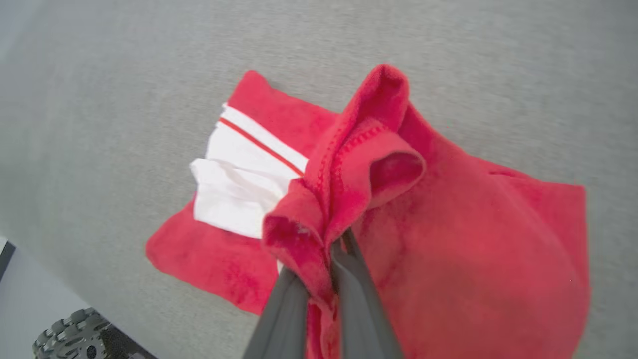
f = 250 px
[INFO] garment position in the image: [474, 224]
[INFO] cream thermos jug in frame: No.
